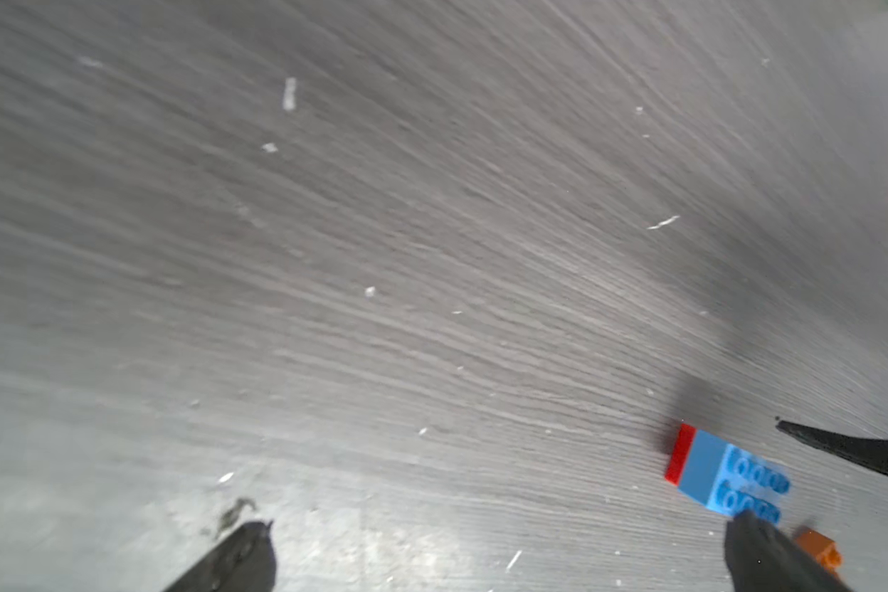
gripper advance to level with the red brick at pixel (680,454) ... 13.2 centimetres
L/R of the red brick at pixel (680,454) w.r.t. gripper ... right
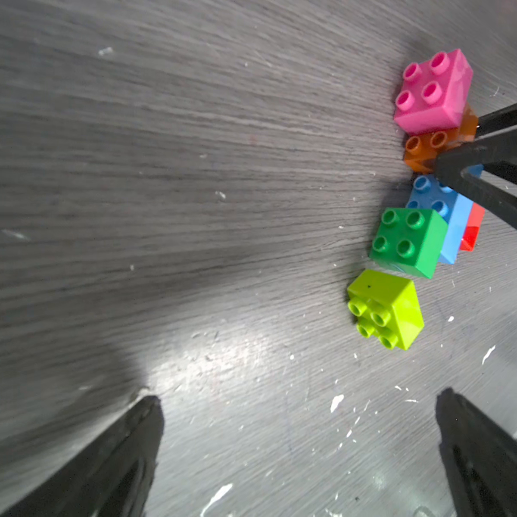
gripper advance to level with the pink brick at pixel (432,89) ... 10.8 centimetres
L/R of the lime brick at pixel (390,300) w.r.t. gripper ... right
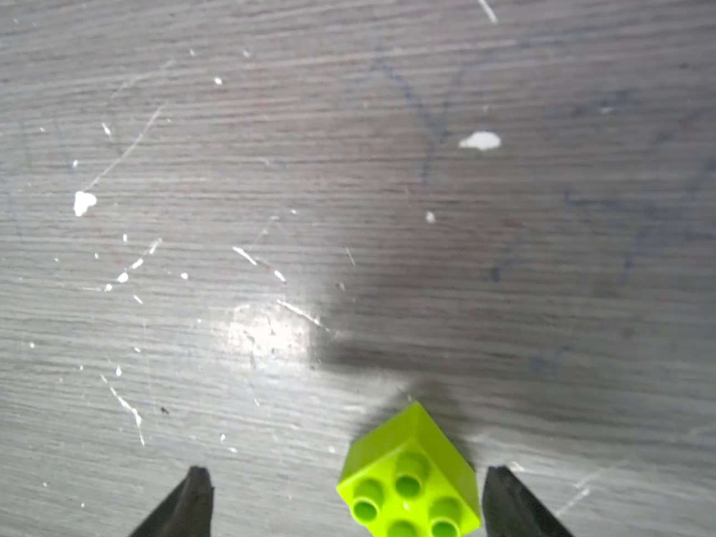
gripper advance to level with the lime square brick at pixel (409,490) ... 0.5 centimetres
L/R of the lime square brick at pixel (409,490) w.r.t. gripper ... right
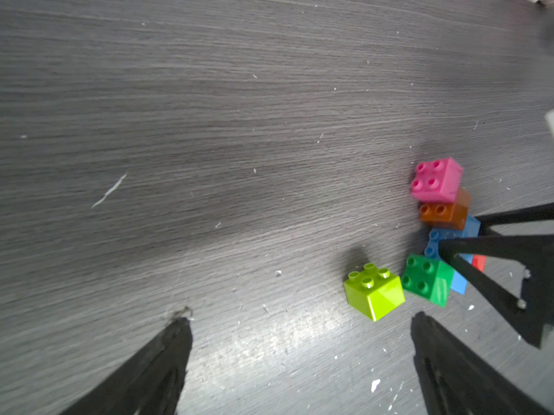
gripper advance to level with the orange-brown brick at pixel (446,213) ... 11.1 centimetres
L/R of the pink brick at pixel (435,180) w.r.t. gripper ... right
